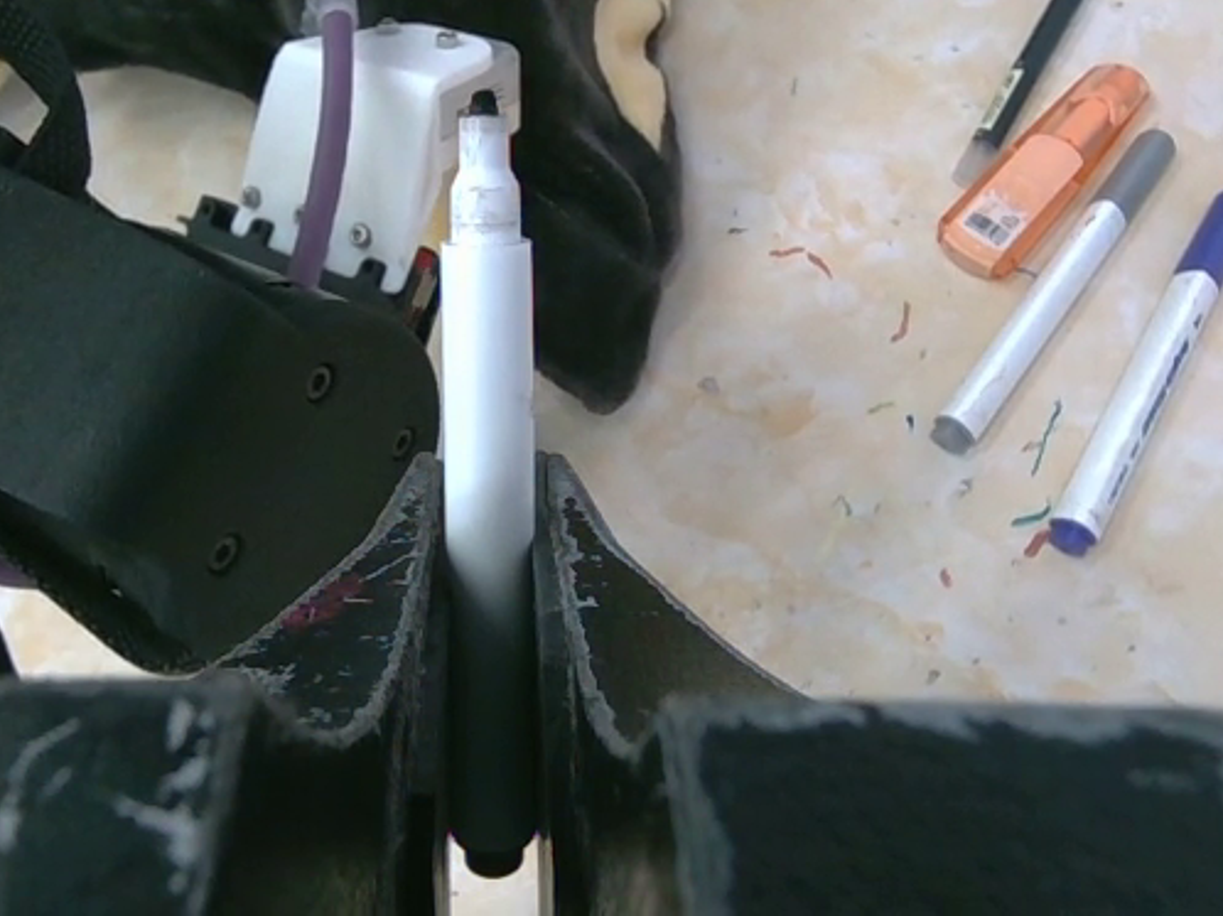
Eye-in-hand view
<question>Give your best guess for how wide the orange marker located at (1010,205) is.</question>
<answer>Maybe 2.5 cm.</answer>
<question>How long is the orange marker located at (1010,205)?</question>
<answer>8.7 cm end to end.</answer>
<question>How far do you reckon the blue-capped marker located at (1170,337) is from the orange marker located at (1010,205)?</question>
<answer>About 6.1 cm apart.</answer>
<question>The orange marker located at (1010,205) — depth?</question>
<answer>Somewhere near 33.4 cm.</answer>
